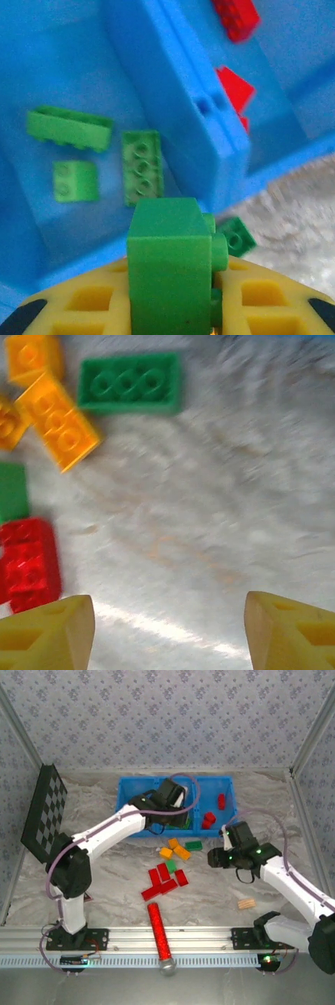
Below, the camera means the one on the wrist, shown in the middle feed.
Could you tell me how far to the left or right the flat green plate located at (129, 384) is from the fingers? left by 2.4 centimeters
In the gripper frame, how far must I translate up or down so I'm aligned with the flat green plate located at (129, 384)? up by 5.5 centimeters
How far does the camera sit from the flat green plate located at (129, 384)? 18.9 centimeters
